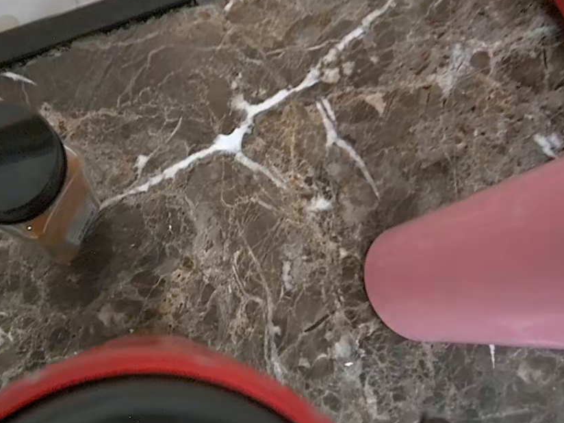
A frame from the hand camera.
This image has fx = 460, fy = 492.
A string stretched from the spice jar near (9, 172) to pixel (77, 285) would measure 0.112 metres.
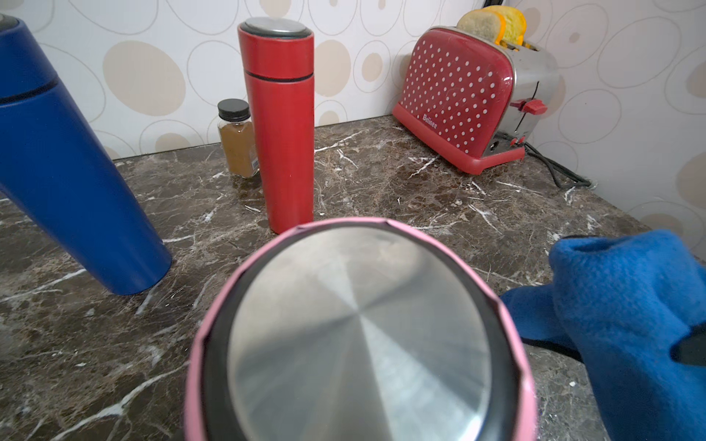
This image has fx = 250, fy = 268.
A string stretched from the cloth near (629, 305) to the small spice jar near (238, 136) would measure 0.410 metres.
